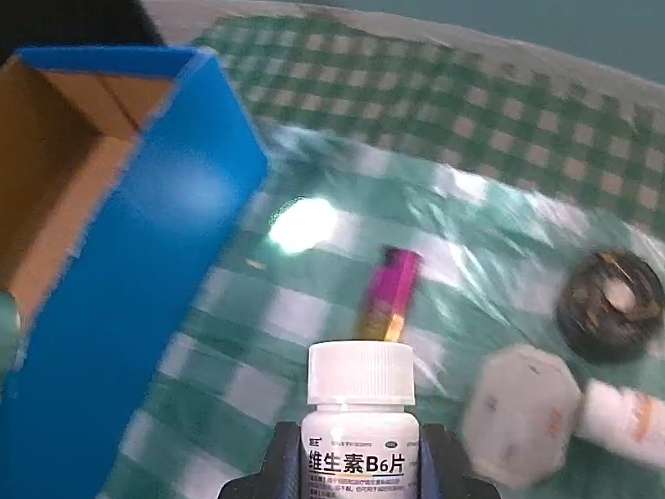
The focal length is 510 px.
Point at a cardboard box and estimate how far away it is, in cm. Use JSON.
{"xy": [93, 182], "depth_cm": 36.7}
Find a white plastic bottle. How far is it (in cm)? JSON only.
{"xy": [630, 423], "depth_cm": 20.6}
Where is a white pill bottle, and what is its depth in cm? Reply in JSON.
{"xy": [357, 434], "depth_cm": 10.3}
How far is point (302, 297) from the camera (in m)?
0.29
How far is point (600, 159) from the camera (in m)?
0.67
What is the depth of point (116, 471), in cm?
27.3
